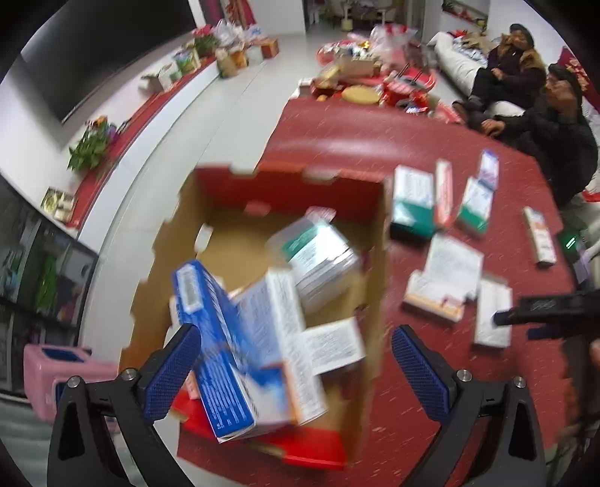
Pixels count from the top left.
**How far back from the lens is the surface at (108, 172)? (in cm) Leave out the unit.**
96.9

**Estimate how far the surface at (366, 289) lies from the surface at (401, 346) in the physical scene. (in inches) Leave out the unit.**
6.8

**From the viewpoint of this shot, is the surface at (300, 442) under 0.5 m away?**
yep

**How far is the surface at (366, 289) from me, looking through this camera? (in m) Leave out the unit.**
0.266

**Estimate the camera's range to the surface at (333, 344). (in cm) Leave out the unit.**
19.7

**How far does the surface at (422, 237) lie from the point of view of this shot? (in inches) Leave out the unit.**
11.5

